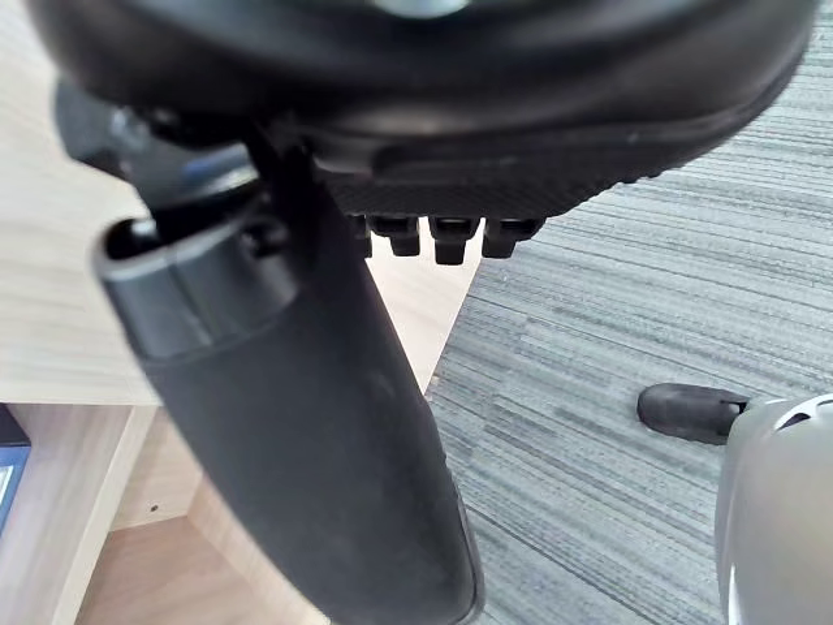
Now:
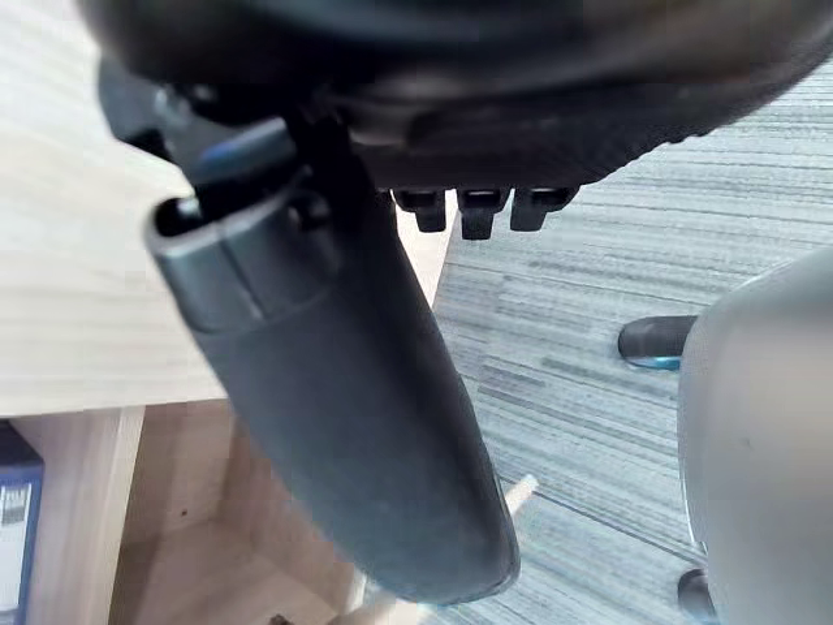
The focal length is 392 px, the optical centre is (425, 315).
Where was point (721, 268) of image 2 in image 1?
[750, 346]
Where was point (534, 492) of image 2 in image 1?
[529, 545]
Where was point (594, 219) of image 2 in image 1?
[627, 277]
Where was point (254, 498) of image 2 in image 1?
hidden
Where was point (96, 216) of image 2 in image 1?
hidden
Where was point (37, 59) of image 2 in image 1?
hidden
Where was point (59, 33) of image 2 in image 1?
hidden
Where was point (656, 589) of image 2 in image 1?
out of view
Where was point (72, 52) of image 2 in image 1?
hidden
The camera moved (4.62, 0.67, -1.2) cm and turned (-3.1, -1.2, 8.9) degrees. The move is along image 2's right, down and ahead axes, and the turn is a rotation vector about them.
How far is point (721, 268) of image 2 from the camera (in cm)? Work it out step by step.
In image 1: (750, 346)
Lens distortion: small
Without the rotation = (750, 346) rotated by (3.1, 1.2, -8.9) degrees = (764, 273)
Parallax in x = 764 − 721 = 43 px
Pixels from centre = 764 − 425 = 339 px
Depth = (focal length × move right − pixels from centre × move ahead) / parallax = (392 × 4.62 − 339 × (-1.2)) / 43 = (1811.04 − (-406.8)) / 43 = 2217.84 / 43 = 51.6 cm
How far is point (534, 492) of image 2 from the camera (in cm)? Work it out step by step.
In image 1: (529, 545)
Lens distortion: small
Without the rotation = (529, 545) rotated by (3.1, 1.2, -8.9) degrees = (567, 500)
Parallax in x = 567 − 534 = 33 px
Pixels from centre = 567 − 425 = 142 px
Depth = (focal length × move right − pixels from centre × move ahead) / parallax = (392 × 4.62 − 142 × (-1.2)) / 33 = (1811.04 − (-170.4)) / 33 = 1981.44 / 33 = 60.0 cm
